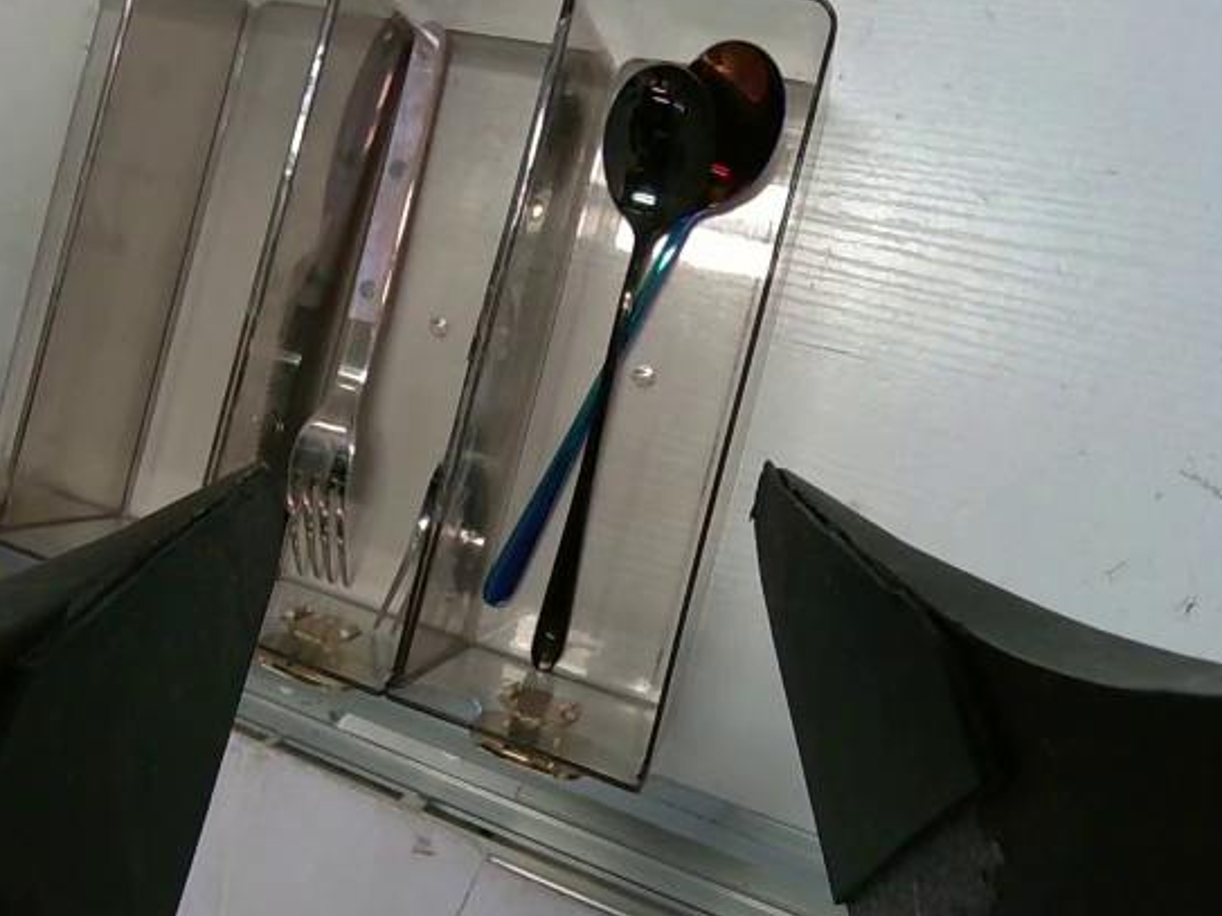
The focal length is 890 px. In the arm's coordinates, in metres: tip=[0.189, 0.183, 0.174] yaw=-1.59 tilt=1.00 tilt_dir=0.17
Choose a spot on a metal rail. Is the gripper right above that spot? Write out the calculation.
Metal rail: pixel (511, 795)
Where the gripper would land: (670, 481)
Gap right in the image ≈ -0.058 m
Gap up in the image ≈ -0.114 m
Image right, in the arm's axes = (cos(yaw), sin(yaw)) = (cos(-1.59), sin(-1.59)) = (-0.019, -1.000)
Image up, in the arm's axes = (-sin(yaw), cos(yaw)) = (1.000, -0.019)
Move = gap right × image right + gap up × image up = -0.058 × (-0.019, -1.000) + (-0.114) × (1.000, -0.019) = (-0.113, 0.060) m
Goal = tip + move = (0.189, 0.183) + (-0.113, 0.060) = (0.076, 0.243) m
Length of the move = √((-0.113)² + 0.060²) = 0.128 m
Lined up (within 0.02 m)? 0.128 ≥ 0.02, so no
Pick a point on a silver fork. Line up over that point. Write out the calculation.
Silver fork: pixel (356, 309)
Where the gripper would land: (670, 481)
Gap right in the image ≈ -0.114 m
Gap up in the image ≈ 0.062 m
Image right, in the arm's axes = (cos(yaw), sin(yaw)) = (cos(-1.59), sin(-1.59)) = (-0.019, -1.000)
Image up, in the arm's axes = (-sin(yaw), cos(yaw)) = (1.000, -0.019)
Move = gap right × image right + gap up × image up = -0.114 × (-0.019, -1.000) + 0.062 × (1.000, -0.019) = (0.064, 0.113) m
Goal = tip + move = (0.189, 0.183) + (0.064, 0.113) = (0.253, 0.296) m
Length of the move = √(0.064² + 0.113²) = 0.130 m
Lined up to begin with (within 0.02 m)? 0.130 ≥ 0.02, so no
